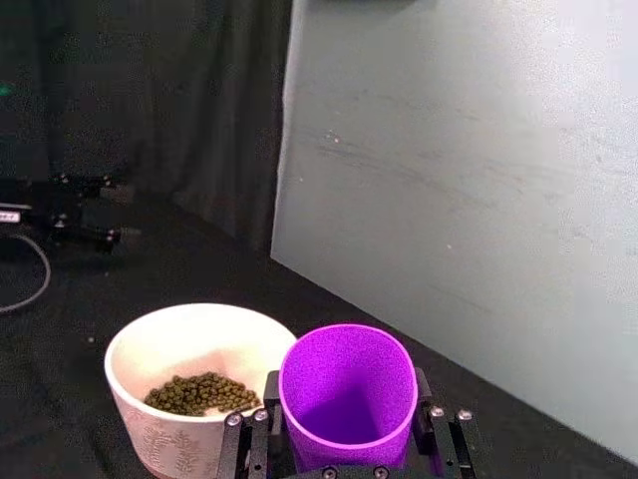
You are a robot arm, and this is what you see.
Operator: hey which is further back, the surface at [147, 430] or the small smooth purple plastic cup near [348, 395]
A) the small smooth purple plastic cup near [348, 395]
B) the surface at [147, 430]
Robot: B
Operator: Find the depth of the surface at [48, 364].
A) 51.4 cm
B) 77.7 cm
C) 117.4 cm
D) 34.0 cm
Robot: D
Operator: Which of these is closer to the viewer: the surface at [264, 149] or the surface at [408, 53]?
A) the surface at [408, 53]
B) the surface at [264, 149]
Robot: A
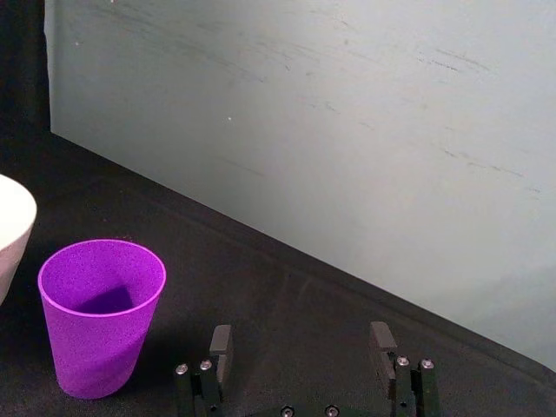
Operator: hey which is further back, the cup near [99, 317] or the surface at [42, 195]
A) the cup near [99, 317]
B) the surface at [42, 195]
Robot: B
Operator: Find the depth of the surface at [139, 185].
A) 23.9 cm
B) 43.8 cm
C) 80.1 cm
Robot: B
Operator: Which of these is closer to the viewer: the surface at [183, 297] or the surface at [491, 99]?
A) the surface at [491, 99]
B) the surface at [183, 297]
Robot: B
